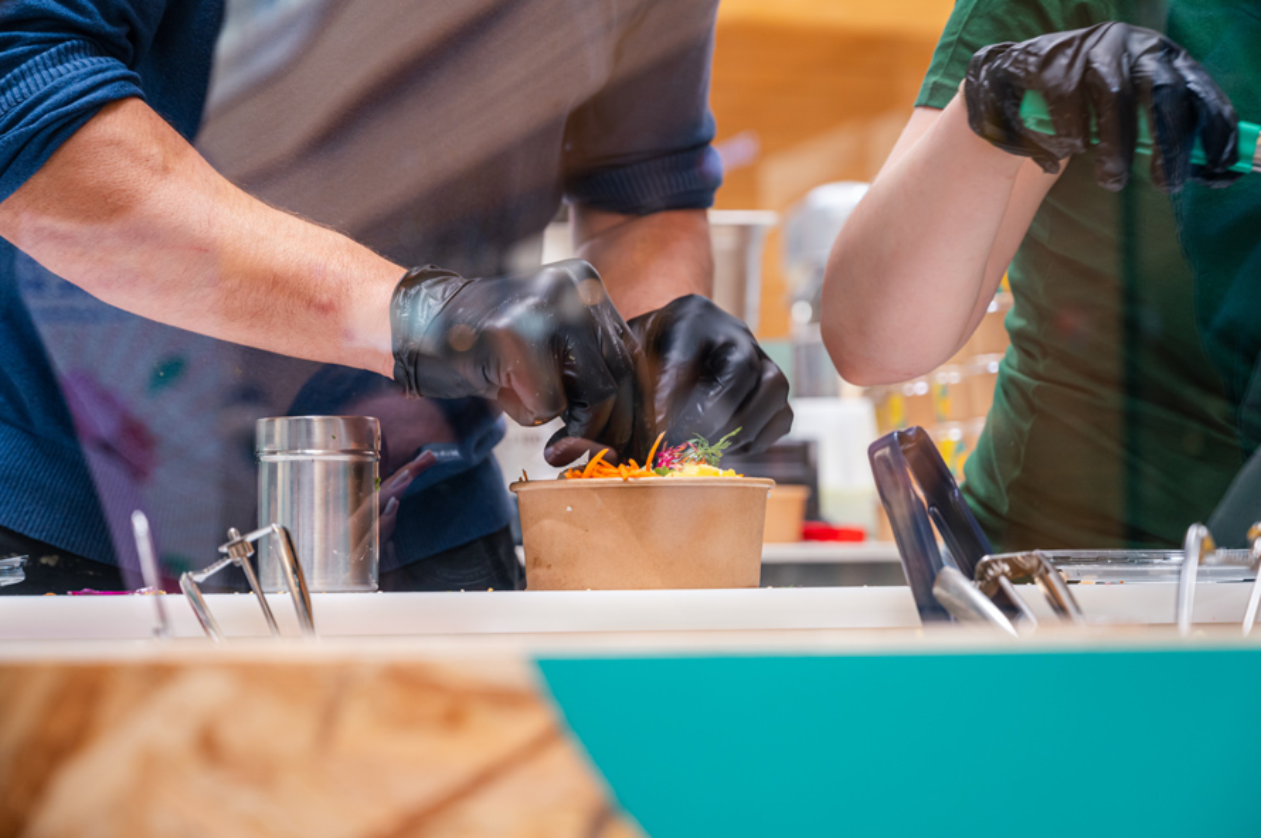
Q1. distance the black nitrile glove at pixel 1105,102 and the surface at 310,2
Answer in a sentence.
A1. Going straight from the black nitrile glove at pixel 1105,102 to the surface at 310,2 covers 0.530 metres.

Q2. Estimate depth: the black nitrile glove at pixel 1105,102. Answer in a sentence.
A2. Along the camera's viewing axis, the black nitrile glove at pixel 1105,102 is 0.766 metres out.

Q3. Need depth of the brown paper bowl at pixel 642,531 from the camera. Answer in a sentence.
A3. The brown paper bowl at pixel 642,531 is at a depth of 0.678 metres.

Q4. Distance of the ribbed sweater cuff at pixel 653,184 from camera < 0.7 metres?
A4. no

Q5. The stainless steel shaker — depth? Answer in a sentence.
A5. In camera coordinates, the stainless steel shaker has a depth of 0.715 metres.

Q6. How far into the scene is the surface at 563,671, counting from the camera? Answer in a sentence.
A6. Relative to the camera, the surface at 563,671 sits at a depth of 0.368 metres.

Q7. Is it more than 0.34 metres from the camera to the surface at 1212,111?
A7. yes

